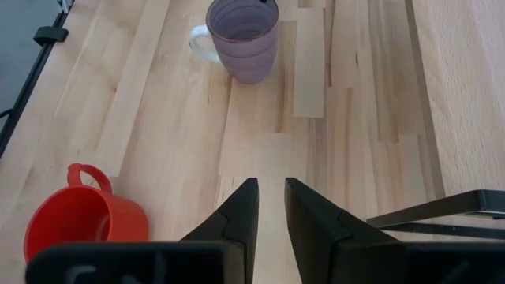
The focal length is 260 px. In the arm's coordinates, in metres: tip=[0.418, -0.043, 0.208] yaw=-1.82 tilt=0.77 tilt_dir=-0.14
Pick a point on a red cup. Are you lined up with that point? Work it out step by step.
Red cup: at (83, 214)
Going straight down, the gripper lands at: (278, 230)
Error right in the picture ≈ -0.219 m
Error up in the picture ≈ 0.014 m
Picture right, in the arm's axes = (cos(yaw), sin(yaw)) = (cos(-1.82), sin(-1.82)) = (-0.247, -0.969)
Picture up, in the arm's axes = (-sin(yaw), cos(yaw)) = (0.969, -0.247)
Move = error right × picture right + error up × picture up = -0.219 × (-0.247, -0.969) + 0.014 × (0.969, -0.247) = (0.068, 0.209) m
Target = tip + move = (0.418, -0.043) + (0.068, 0.209) = (0.486, 0.166) m
Length of the move = √(0.068² + 0.209²) = 0.220 m
Lined up (within 0.02 m)? 0.220 ≥ 0.02, so no
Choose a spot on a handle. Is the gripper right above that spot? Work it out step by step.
Handle: at (76, 168)
Going straight down, the gripper lands at: (278, 230)
Error right in the picture ≈ -0.214 m
Error up in the picture ≈ 0.057 m
Picture right, in the arm's axes = (cos(yaw), sin(yaw)) = (cos(-1.82), sin(-1.82)) = (-0.247, -0.969)
Picture up, in the arm's axes = (-sin(yaw), cos(yaw)) = (0.969, -0.247)
Move = error right × picture right + error up × picture up = -0.214 × (-0.247, -0.969) + 0.057 × (0.969, -0.247) = (0.108, 0.193) m
Target = tip + move = (0.418, -0.043) + (0.108, 0.193) = (0.526, 0.150) m
Length of the move = √(0.108² + 0.193²) = 0.221 m
Lined up (within 0.02 m)? 0.221 ≥ 0.02, so no
